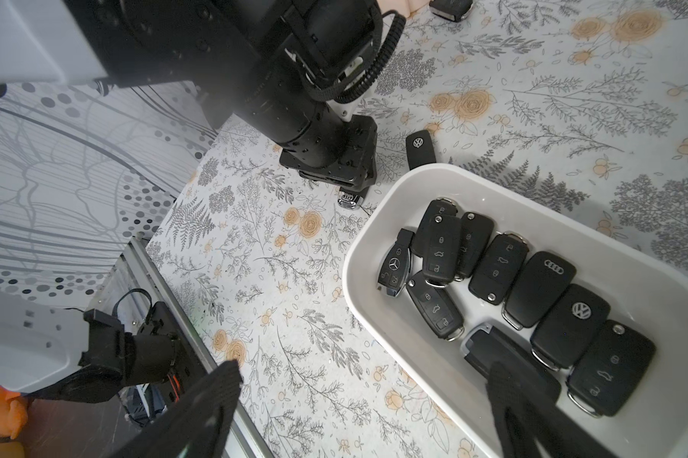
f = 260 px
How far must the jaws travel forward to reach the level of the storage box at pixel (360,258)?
6.8 in
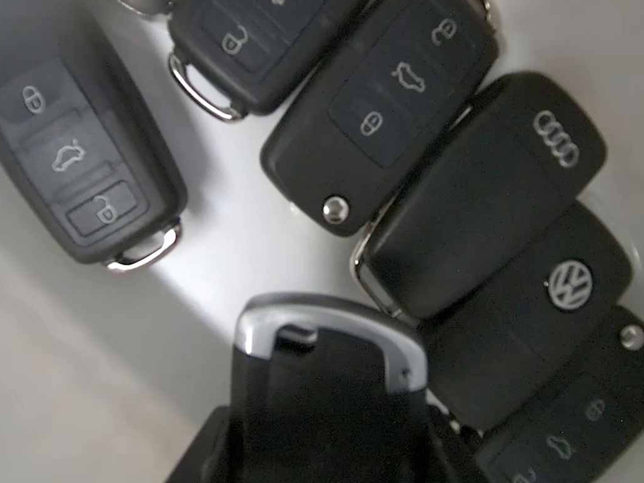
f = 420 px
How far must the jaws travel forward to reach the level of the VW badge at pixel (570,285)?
1.1 in
